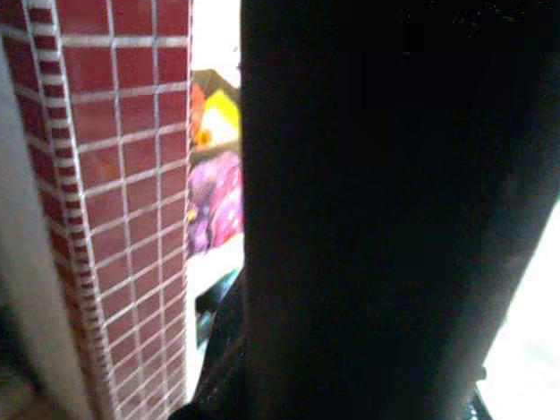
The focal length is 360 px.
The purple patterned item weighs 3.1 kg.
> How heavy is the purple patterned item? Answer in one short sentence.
The purple patterned item weighs 3.1 kg.
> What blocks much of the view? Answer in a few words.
a large black shape
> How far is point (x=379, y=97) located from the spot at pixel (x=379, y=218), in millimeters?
18
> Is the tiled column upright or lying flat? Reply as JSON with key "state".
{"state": "upright"}
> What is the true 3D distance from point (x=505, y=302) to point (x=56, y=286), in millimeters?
511
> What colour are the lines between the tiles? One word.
White
